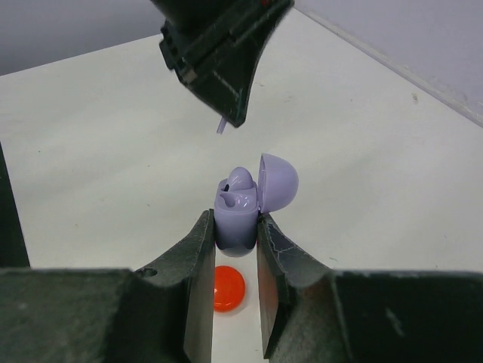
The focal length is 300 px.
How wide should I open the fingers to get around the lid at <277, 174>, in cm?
1.7 centimetres
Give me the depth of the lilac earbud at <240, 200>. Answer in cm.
13.6 centimetres
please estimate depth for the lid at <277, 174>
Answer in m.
0.128 metres
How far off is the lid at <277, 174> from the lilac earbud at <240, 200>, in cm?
2.2 centimetres
